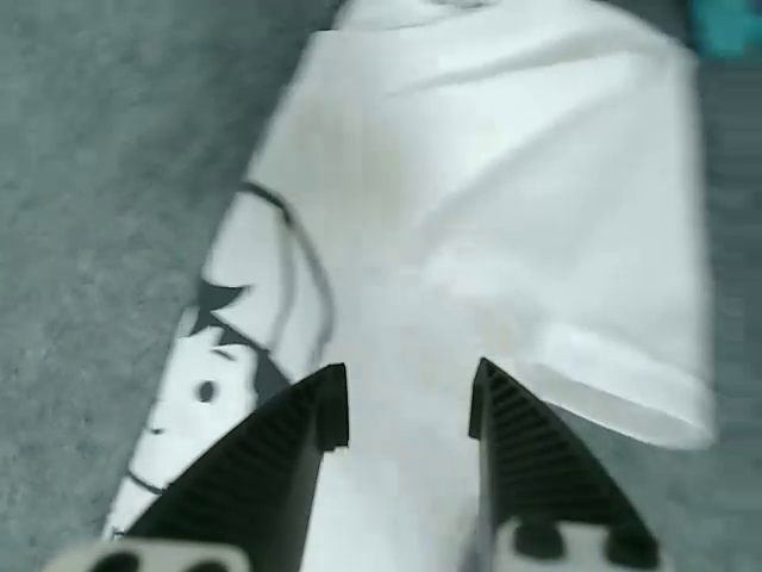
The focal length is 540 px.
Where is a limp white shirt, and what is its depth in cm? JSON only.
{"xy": [501, 216], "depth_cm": 20.5}
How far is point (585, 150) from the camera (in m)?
0.198
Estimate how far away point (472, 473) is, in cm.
22.0
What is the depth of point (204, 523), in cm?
8.3
